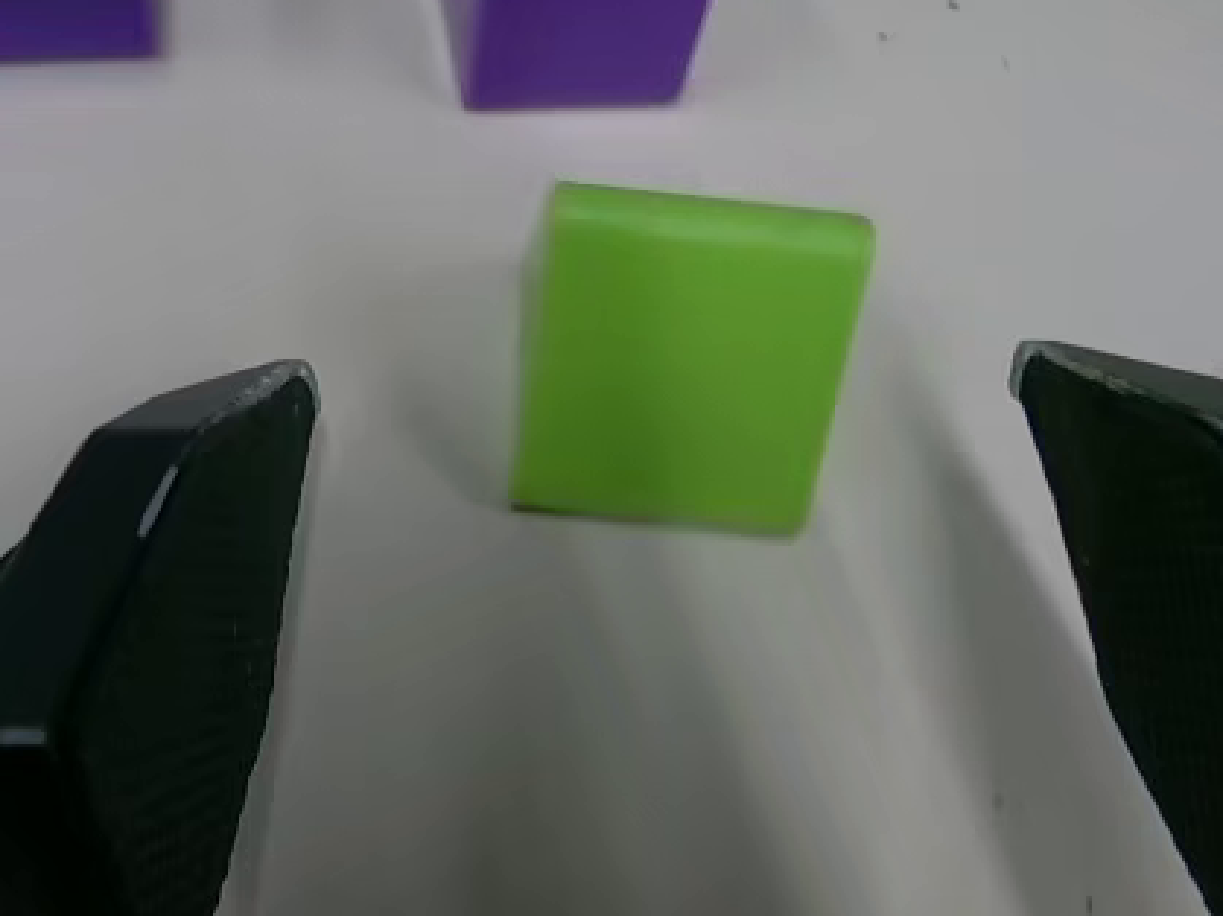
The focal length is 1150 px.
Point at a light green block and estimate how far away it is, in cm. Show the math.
Position in the image: (687, 334)
Opposite edges: (526, 342), (842, 378)
Span in pixels = sqrt((842 - 526)^2 + (378 - 342)^2) = 318 px
Real span: about 3.2 cm
Distance = focal length * real span / span in pixels = 1150 * 3.2 / 318 = 11.6 cm
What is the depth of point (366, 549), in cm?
11.8
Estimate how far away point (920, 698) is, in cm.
11.8
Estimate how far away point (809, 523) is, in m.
0.129
